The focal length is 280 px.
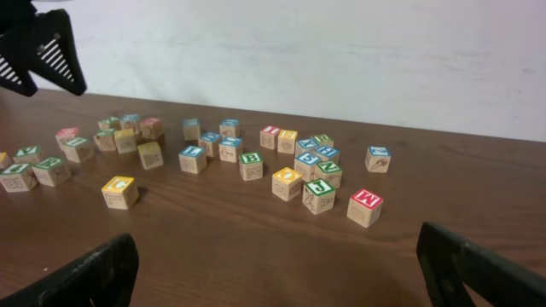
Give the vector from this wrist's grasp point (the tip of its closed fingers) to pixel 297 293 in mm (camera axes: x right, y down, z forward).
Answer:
(26, 100, 168)

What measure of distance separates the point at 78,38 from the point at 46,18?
55.1 cm

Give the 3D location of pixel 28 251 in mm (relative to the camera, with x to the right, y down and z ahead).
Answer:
(-266, 109, 302)

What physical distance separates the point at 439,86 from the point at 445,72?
0.092ft

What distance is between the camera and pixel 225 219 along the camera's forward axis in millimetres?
346

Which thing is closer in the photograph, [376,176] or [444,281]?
[444,281]

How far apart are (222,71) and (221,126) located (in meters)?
0.182

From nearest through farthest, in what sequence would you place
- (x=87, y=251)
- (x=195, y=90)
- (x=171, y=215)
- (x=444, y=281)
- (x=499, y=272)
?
(x=499, y=272), (x=444, y=281), (x=87, y=251), (x=171, y=215), (x=195, y=90)

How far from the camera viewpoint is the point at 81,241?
1.027 feet

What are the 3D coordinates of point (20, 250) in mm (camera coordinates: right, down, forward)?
(-275, 108, 302)

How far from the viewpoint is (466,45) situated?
0.488 m

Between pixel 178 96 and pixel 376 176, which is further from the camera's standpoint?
pixel 178 96

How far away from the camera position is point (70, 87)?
0.907ft

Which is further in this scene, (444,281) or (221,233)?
(221,233)

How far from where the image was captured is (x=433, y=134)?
21.98 inches

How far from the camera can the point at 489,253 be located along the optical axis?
0.230 feet

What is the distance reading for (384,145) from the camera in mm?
513

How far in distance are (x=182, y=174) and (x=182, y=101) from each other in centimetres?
32.4

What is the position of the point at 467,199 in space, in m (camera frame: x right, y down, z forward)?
(0.276, 0.066, 0.384)

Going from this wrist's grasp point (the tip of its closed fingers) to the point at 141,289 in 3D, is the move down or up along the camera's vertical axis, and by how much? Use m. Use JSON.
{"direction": "down", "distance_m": 0.098}

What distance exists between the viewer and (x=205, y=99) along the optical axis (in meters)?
0.676

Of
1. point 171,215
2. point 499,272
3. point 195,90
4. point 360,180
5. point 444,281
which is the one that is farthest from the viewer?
point 195,90

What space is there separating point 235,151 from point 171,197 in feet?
0.395

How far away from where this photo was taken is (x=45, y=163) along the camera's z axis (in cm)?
39.7

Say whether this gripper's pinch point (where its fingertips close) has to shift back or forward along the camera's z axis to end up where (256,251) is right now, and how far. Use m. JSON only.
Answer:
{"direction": "forward", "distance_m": 0.210}

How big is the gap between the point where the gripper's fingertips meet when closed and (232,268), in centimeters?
21.3

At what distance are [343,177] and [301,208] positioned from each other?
99 mm
